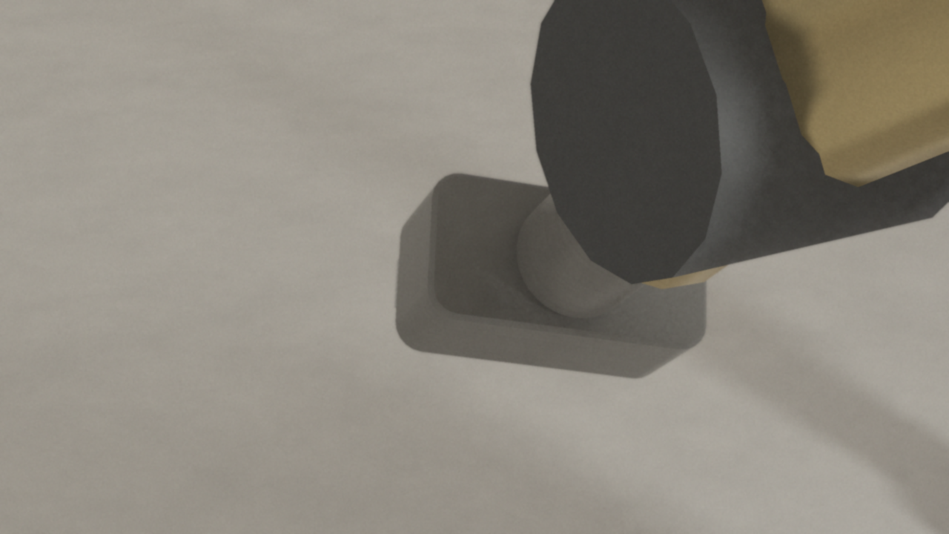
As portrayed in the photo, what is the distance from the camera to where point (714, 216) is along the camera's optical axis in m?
0.431

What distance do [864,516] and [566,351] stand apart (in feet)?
0.966

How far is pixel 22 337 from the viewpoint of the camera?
3.393ft

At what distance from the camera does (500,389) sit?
0.979 metres

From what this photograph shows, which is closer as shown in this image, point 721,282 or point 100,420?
point 100,420

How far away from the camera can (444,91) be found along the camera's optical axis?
1535 mm

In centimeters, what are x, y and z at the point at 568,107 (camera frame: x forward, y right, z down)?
(47.6, 2.6, -4.4)

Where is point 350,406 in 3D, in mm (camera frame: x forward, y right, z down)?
(956, -69, 77)

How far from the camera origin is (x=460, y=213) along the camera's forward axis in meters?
0.603

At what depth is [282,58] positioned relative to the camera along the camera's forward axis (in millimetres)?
1628

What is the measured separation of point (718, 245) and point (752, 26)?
0.184 ft

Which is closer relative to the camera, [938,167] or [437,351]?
[938,167]

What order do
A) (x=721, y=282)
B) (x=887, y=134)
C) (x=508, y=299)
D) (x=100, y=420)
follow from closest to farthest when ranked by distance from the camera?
(x=887, y=134) → (x=508, y=299) → (x=100, y=420) → (x=721, y=282)

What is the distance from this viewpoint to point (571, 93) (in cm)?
47.4

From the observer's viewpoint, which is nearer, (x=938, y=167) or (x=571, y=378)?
(x=938, y=167)

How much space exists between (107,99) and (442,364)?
1.992 feet

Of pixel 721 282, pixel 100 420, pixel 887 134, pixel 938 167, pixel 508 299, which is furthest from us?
pixel 721 282

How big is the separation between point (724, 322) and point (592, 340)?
0.477 metres

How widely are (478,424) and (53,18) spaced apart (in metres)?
0.983

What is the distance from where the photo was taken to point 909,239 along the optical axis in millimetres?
1210

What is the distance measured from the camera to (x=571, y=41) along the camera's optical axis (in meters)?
0.469

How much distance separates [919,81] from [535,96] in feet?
0.396

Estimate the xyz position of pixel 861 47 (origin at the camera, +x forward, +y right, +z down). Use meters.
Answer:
(0.412, 0.092, -0.052)
